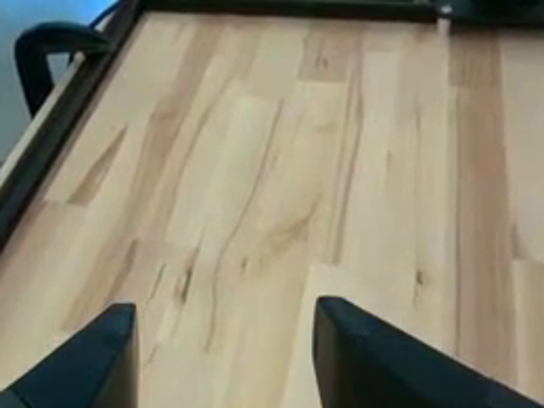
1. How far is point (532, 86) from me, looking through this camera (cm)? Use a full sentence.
Point (532, 86) appears at a camera distance of 62.3 centimetres.
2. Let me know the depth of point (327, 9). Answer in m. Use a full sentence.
The z-distance from the camera to point (327, 9) is 0.709 metres.
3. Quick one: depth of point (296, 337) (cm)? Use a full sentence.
From where the picture was taken, point (296, 337) is about 43.9 centimetres away.
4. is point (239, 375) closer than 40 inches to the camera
Yes
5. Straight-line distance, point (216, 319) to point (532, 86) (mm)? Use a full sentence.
Point (532, 86) lies at a distance from point (216, 319) of about 356 millimetres.
